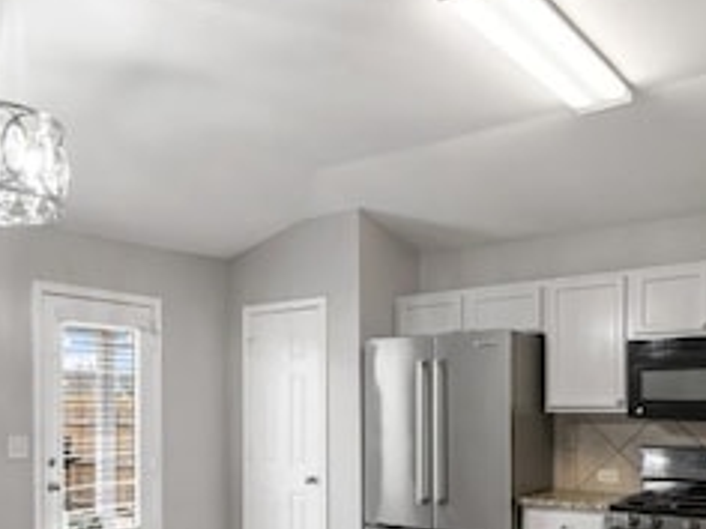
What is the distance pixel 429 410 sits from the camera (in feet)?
14.8

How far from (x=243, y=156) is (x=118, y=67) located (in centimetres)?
108

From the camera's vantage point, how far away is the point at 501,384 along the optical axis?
14.2ft

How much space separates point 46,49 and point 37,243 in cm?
168

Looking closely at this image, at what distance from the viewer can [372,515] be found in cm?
460

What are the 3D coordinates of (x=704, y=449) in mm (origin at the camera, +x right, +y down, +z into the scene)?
(1800, 995, 4215)

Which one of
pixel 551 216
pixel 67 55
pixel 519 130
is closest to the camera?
pixel 67 55

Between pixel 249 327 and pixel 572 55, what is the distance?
2979mm

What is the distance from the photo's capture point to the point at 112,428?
185 inches

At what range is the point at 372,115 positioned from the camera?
381 cm

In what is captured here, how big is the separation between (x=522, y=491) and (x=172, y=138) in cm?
261

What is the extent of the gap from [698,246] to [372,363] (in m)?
1.87

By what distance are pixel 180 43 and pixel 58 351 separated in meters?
2.16

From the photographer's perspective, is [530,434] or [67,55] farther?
[530,434]

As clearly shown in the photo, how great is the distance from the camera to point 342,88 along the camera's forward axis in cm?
354

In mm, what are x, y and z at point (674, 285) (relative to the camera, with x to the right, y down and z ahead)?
(1603, 149, 4258)

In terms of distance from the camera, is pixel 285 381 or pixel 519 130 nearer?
pixel 519 130

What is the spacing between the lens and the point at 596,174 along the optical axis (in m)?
4.29

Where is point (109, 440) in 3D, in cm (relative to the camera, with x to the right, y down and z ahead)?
(-153, 110, 466)

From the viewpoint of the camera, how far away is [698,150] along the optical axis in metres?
3.97

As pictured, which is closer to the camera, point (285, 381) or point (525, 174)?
point (525, 174)

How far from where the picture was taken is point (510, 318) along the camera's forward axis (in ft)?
15.4

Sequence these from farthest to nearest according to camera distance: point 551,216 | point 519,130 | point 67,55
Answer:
point 551,216 > point 519,130 > point 67,55
